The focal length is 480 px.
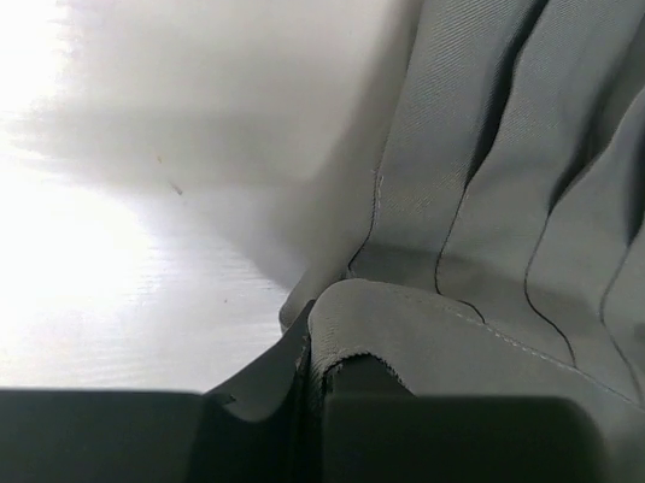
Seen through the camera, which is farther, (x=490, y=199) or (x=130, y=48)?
(x=490, y=199)

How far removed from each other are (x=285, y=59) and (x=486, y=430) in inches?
5.96

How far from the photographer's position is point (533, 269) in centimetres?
22.6

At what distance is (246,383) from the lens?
3.25 inches

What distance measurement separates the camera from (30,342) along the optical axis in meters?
0.171

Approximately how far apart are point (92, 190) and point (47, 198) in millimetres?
13

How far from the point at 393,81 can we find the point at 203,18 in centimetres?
7.2

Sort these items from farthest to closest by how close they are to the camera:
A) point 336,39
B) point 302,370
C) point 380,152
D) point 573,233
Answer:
point 573,233 > point 380,152 > point 336,39 > point 302,370

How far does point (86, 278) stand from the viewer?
16.9 cm

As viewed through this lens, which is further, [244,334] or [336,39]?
[244,334]

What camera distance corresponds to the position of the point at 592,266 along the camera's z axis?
236mm

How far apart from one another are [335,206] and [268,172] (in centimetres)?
3.3

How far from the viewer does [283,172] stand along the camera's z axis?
179mm

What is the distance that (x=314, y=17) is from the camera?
0.521 ft

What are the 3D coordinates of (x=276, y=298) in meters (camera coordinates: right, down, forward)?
(-0.019, 0.024, 0.204)

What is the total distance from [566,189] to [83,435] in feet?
0.750

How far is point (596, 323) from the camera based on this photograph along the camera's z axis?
0.798 feet

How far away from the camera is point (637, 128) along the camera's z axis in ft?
0.677

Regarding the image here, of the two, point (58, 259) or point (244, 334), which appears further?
point (244, 334)

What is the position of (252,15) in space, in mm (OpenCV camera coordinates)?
(-22, -71, 152)

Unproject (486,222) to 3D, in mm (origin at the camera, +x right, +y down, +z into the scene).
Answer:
(74, -9, 210)

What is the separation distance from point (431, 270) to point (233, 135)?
101 mm

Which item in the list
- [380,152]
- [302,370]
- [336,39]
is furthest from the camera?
[380,152]
